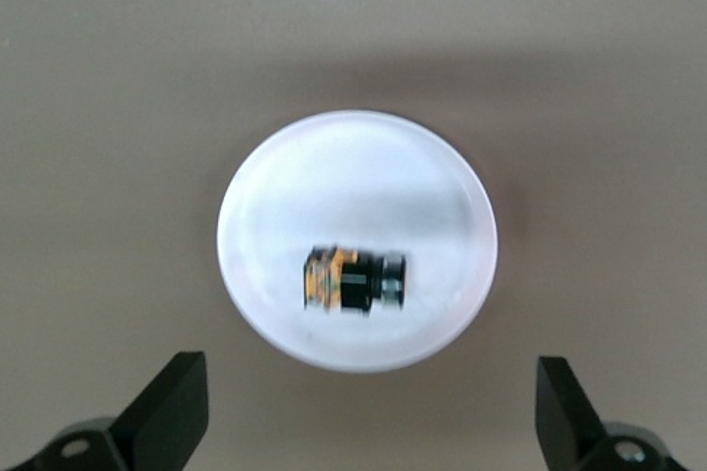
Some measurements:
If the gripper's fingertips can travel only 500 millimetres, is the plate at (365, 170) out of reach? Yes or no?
no

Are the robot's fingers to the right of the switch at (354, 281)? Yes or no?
yes

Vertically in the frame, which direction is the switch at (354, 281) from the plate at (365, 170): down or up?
down

